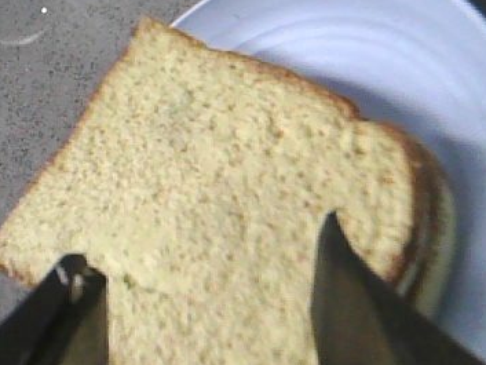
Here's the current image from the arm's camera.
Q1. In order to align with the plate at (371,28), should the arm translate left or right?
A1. right

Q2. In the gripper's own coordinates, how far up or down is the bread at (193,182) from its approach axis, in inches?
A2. down by 1 in

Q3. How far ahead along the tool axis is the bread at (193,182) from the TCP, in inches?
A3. ~4 in

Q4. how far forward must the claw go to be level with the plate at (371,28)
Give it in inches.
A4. ~5 in

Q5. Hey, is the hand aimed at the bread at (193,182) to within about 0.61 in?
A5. no

